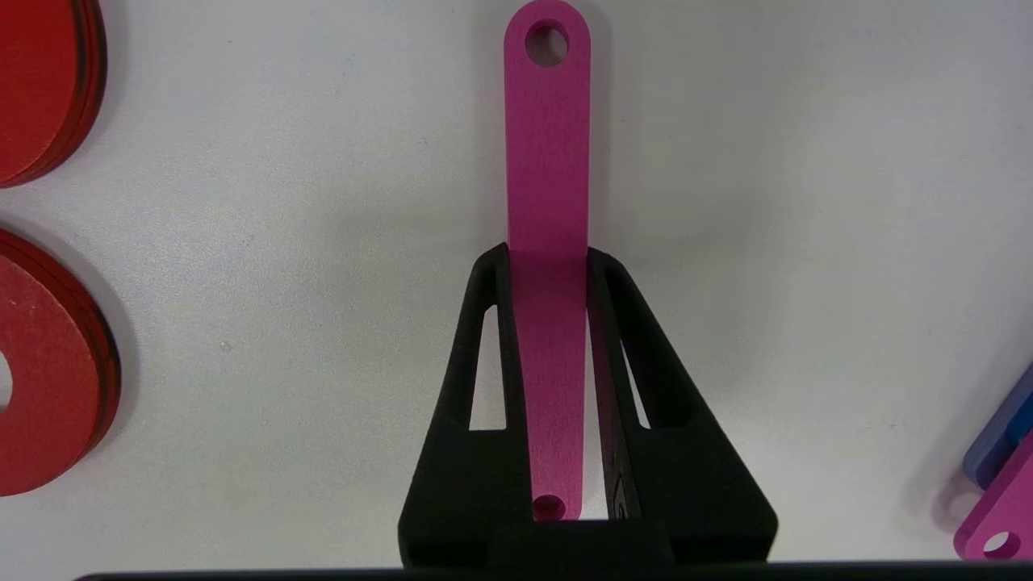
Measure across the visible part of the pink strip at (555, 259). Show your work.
Physical span ~ 1.6 cm
Edge pixels: (511, 259), (586, 259)
Span in the image = 586 - 511 = 75 px
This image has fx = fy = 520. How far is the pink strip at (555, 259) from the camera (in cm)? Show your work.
Distance from the camera = focal length * physical span / span in the image = 520 * 1.6 / 75 = 11.1 cm
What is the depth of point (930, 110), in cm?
11.7
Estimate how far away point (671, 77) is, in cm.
11.4
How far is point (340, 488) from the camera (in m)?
0.143
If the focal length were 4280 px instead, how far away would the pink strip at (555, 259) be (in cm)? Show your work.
Distance from the camera = focal length * physical span / span in the image = 4280 * 1.6 / 75 = 91.3 cm
